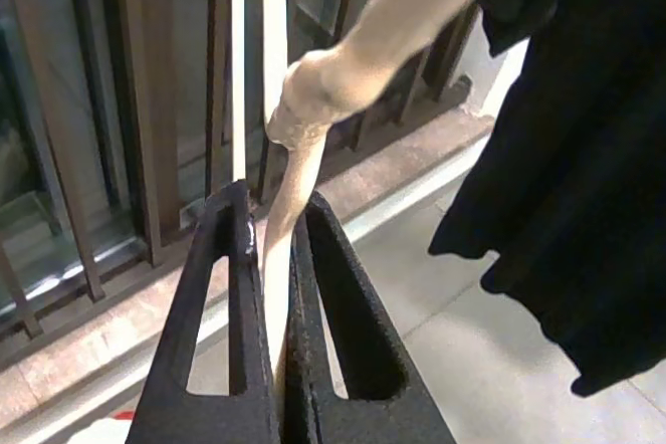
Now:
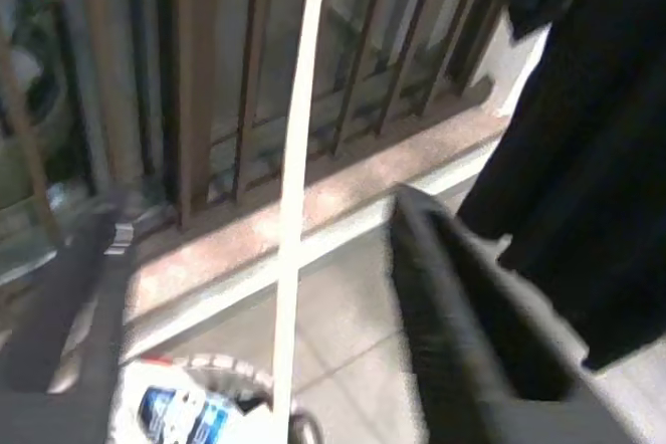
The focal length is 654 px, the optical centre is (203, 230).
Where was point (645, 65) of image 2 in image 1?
[645, 78]
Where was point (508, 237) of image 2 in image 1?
[494, 253]
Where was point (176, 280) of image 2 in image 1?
[151, 317]
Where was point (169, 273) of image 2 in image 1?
[143, 310]
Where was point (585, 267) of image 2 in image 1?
[584, 291]
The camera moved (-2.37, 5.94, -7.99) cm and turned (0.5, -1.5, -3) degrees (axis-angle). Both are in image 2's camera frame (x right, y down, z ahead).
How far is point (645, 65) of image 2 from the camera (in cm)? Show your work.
In image 1: (645, 78)
Lens distortion: too large to triangulate
Depth ≈ 70.8 cm
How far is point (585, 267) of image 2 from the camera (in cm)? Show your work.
In image 1: (584, 291)
Lens distortion: small
Corrected for the turn = (584, 291) rotated by (-0.5, 1.5, 3) degrees = (604, 318)
Disparity in y = 318 - 267 = 51 px
Pixels from centre = 318 - 230 = 88 px
Depth = (focal length * move down - pixels from centre * move ahead) / disparity = (654 * 5.94 - 88 * (-7.99)) / 51 = (3884.76 - (-703.12)) / 51 = 4587.88 / 51 = 90.0 cm
